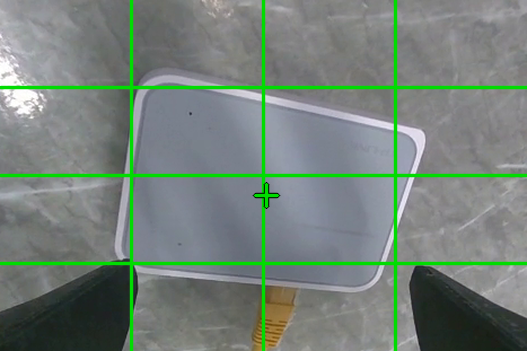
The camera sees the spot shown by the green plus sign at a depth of seventeen centimetres.
